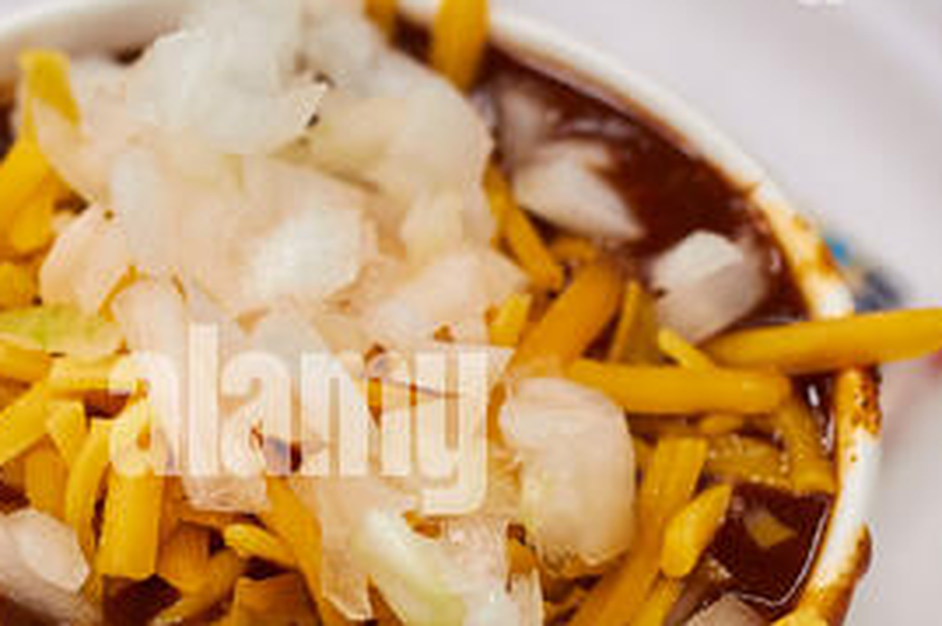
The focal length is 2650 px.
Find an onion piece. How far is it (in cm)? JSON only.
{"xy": [572, 470], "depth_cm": 22.4}
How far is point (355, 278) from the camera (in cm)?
23.5
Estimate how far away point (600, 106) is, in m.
0.268
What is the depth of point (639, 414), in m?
0.239
